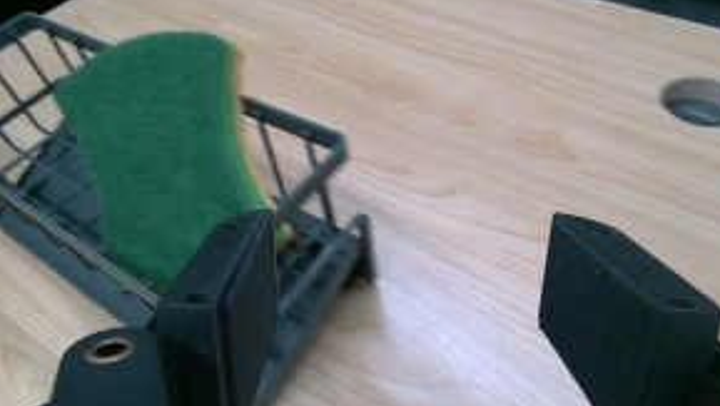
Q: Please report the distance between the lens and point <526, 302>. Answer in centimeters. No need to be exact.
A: 27 centimeters
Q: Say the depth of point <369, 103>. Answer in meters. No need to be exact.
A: 0.38 meters
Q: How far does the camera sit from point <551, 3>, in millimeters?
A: 437 millimeters
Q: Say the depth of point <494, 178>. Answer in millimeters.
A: 323 millimeters
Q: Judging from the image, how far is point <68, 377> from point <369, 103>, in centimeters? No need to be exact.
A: 34 centimeters
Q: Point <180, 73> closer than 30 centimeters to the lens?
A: Yep
